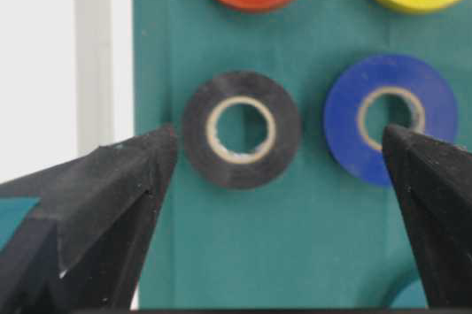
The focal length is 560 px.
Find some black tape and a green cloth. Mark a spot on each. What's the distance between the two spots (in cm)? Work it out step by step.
Black tape: at (228, 174), depth ≈ 31.4 cm
Green cloth: at (315, 238), depth ≈ 33.4 cm
Difference across the image ≈ 6.4 cm
Depth difference = 33.4 − 31.4 = 2.0 cm
Total distance = √(difference across the image² + depth difference²) = √(6.4² + 2.0²) = 6.7 cm
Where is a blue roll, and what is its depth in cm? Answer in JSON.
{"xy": [402, 76], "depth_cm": 31.6}
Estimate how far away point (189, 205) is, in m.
0.332
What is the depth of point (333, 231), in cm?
33.4
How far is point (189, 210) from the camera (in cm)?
33.2
